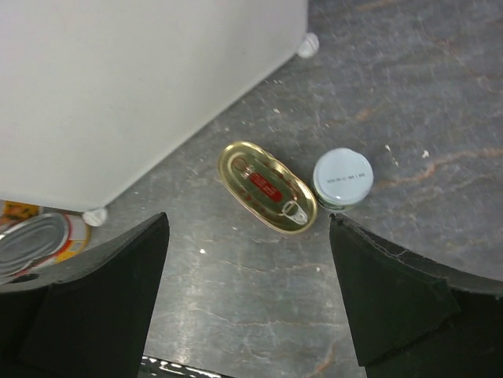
Left or right: which direction should I push the small grey-lidded can at (343, 175) to close its gap with the photo's centre line? left
Is the small grey-lidded can at (343, 175) neither right of the centre nor in the exact middle of the photo? no
